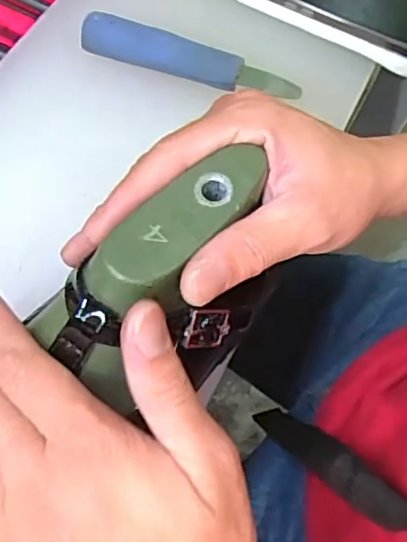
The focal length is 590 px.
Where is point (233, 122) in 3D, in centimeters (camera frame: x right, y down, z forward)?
(1.4, -6.7, 26.0)

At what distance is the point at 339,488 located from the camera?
37.7cm

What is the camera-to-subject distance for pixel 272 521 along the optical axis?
47.8 centimetres

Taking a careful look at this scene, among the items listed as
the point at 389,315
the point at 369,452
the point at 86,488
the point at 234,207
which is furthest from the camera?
the point at 389,315

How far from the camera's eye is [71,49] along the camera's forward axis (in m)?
0.40

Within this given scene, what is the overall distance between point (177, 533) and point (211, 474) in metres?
0.02

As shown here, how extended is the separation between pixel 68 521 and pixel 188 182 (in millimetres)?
139

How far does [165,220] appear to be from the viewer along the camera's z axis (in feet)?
0.81

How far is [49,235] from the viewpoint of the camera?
37.8 centimetres

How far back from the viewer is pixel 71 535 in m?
0.23

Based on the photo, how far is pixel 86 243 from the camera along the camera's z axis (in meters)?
0.26

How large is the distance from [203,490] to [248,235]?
0.329ft

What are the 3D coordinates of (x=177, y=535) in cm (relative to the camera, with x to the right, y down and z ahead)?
(-1.0, 9.5, 23.0)

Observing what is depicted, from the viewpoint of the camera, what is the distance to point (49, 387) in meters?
0.24

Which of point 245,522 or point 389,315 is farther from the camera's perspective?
point 389,315

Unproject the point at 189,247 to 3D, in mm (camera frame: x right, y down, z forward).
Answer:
(-6, -10, 242)

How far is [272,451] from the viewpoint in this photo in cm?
50.8

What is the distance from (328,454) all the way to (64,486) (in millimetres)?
213

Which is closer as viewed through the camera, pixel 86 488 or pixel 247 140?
pixel 86 488

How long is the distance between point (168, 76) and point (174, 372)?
0.792 ft

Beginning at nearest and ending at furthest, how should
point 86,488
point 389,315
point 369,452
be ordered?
point 86,488, point 369,452, point 389,315

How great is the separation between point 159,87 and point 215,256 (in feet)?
0.68

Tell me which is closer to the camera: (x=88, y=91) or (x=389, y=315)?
(x=88, y=91)
